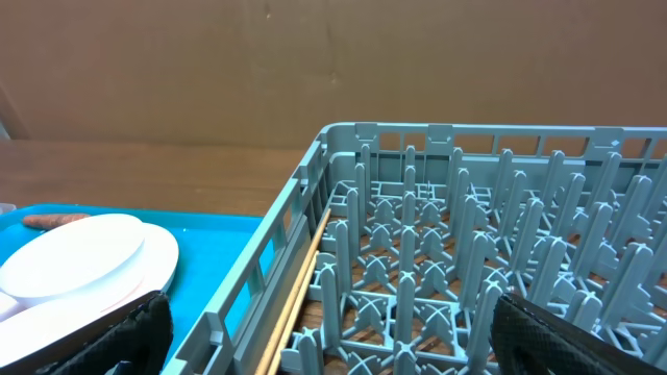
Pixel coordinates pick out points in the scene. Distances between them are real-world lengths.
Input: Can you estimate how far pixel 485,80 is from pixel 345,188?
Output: 28.2 cm.
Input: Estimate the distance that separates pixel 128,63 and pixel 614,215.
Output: 80.3 cm.
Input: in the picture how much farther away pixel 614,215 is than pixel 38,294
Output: 8.6 cm.
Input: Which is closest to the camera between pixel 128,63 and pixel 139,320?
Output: Pixel 139,320.
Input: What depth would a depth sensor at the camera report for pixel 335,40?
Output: 54.3 cm.
